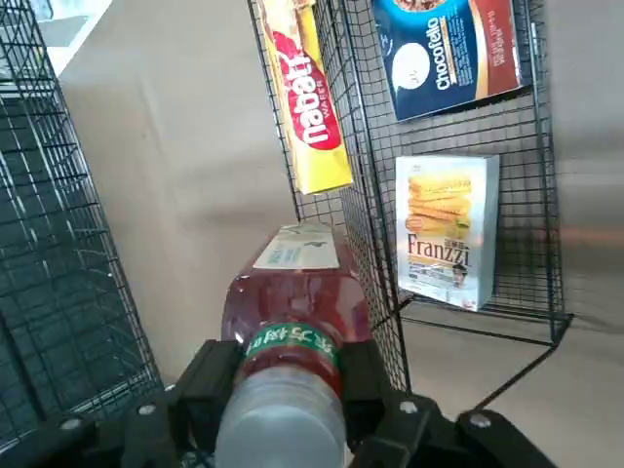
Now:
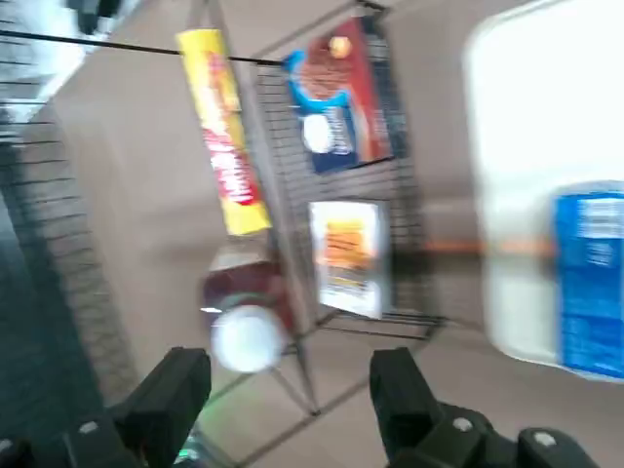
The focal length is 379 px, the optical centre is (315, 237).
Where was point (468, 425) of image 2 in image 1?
on the gripper
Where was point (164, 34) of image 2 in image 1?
out of view
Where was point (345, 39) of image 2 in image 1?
out of view
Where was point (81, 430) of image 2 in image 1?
on the gripper
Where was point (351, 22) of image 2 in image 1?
out of view
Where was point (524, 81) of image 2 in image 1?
out of view
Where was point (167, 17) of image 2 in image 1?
out of view
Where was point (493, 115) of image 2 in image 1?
out of view
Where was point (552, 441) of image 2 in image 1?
on the gripper
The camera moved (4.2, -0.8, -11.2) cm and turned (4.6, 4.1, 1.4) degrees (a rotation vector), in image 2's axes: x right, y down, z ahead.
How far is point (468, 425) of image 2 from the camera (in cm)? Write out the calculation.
Match in image 1: it moves with the camera, so can't triangulate
Depth ≈ 9.3 cm
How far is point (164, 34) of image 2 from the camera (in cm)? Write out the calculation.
Match in image 1: out of view, so can't triangulate
Depth ≈ 74.0 cm
